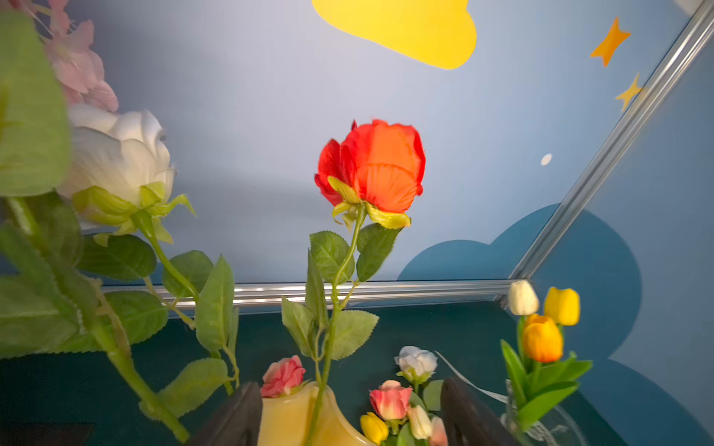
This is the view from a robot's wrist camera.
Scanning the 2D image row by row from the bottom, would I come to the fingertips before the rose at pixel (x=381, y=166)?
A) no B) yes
B
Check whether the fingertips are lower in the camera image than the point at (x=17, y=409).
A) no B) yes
A
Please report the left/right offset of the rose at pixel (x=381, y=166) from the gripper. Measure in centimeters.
1.7 centimeters right
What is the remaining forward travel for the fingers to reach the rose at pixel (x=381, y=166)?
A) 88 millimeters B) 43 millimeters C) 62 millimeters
A
